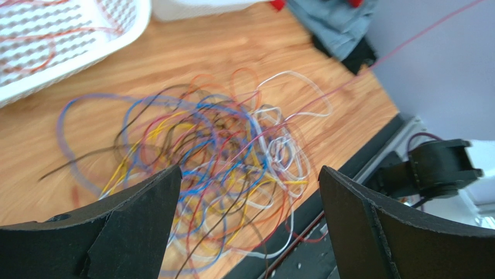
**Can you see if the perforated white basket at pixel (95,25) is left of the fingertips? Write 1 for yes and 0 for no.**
1

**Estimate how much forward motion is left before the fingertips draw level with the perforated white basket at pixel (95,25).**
Approximately 23.4 cm.

